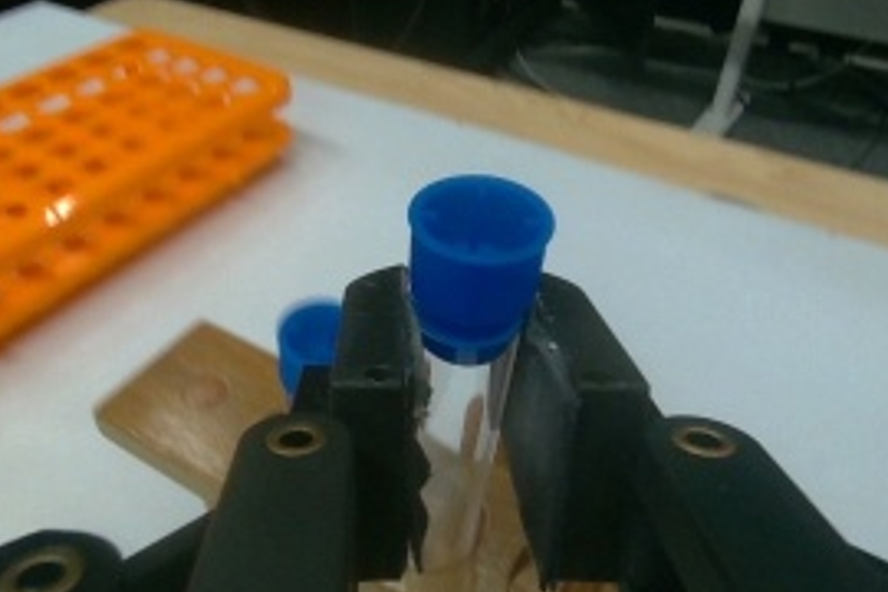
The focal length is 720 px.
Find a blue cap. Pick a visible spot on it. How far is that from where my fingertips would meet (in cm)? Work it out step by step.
Where the fingertips would meet: pixel (443, 333), depth ≈ 11.2 cm
Blue cap: pixel (478, 218), depth ≈ 7.1 cm
Forward = object depth − fingertip depth = 7.1 − 11.2 = -4.1 cm
Right of the fingertips ≈ 0.0 cm
Down from the fingertips ≈ -1.4 cm
Distance = √(forward² + right² + down²) = √((-4.1)² + 0.0² + (-1.4)²) = 4.3 cm
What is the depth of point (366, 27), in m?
1.575
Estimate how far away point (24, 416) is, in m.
0.265
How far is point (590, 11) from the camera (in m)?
1.854
